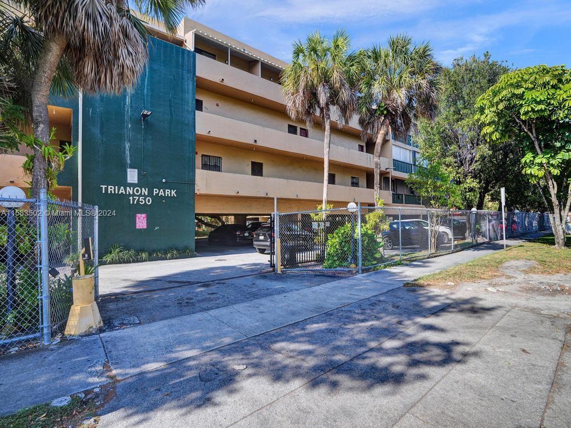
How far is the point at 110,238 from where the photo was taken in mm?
13633

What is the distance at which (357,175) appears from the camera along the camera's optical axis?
29875 millimetres

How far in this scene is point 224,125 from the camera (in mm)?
18000

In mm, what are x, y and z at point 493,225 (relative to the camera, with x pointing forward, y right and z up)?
(21125, 13886, -764)

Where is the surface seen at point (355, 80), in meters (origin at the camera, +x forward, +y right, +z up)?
(15.84, 3.51, 6.70)

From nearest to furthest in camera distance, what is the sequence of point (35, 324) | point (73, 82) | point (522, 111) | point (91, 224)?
point (35, 324), point (73, 82), point (91, 224), point (522, 111)

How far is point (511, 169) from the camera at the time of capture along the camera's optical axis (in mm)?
22297

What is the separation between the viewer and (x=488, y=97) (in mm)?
13648

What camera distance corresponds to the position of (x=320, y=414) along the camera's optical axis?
2895mm

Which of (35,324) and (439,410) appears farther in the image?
(35,324)

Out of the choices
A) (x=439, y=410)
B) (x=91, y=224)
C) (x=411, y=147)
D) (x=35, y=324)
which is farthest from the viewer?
(x=411, y=147)

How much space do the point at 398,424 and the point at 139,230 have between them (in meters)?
14.0

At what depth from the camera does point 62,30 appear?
5938 mm

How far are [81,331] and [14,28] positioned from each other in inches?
258

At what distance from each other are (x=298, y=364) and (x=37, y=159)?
5.91 m

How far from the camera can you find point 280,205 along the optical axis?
2250 centimetres

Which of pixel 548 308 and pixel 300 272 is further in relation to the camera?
pixel 300 272

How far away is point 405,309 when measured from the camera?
619 centimetres

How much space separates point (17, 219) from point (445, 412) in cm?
677

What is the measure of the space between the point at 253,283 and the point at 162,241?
8.09 metres

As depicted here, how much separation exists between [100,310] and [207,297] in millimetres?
2128

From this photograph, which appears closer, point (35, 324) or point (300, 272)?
point (35, 324)

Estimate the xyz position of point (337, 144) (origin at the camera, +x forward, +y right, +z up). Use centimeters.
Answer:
(2783, 459, 611)
